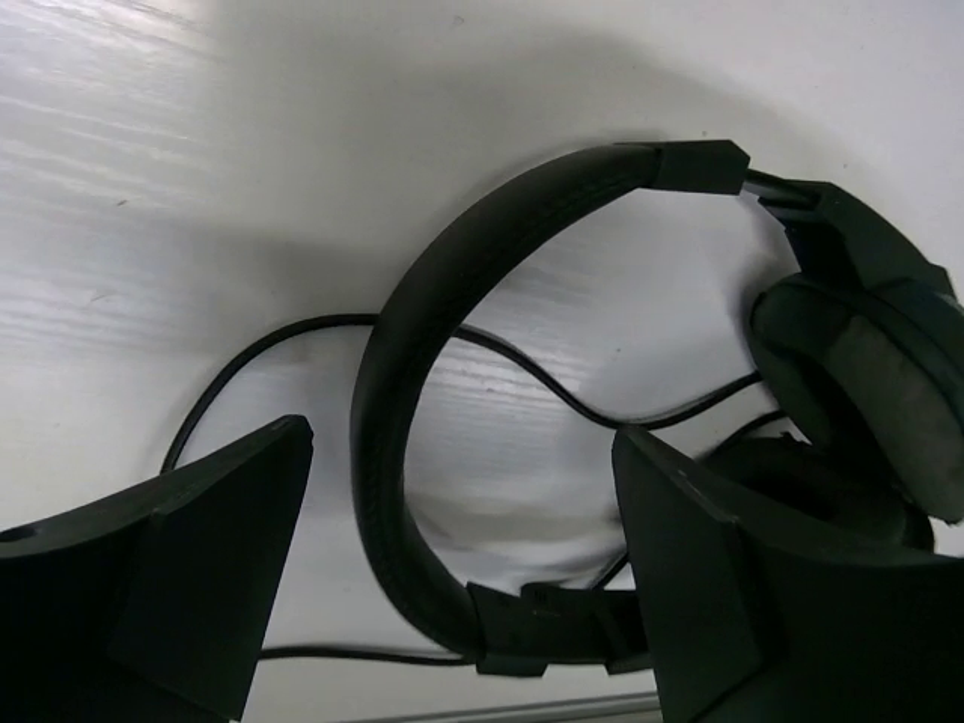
How far off is the headphones from whoever took this picture? In mm, please. Tell me briefly.
=> 157 mm or so.
Could you tell me how far to the left or right the padded headband at (509, 633) is from the fingers? In mm, please. Tell me briefly.
=> Roughly 15 mm right.
Looking at the image, how far left or right of the fingertips is the headphones? In mm, please. Tell me briefly.
=> My estimate is 106 mm right.
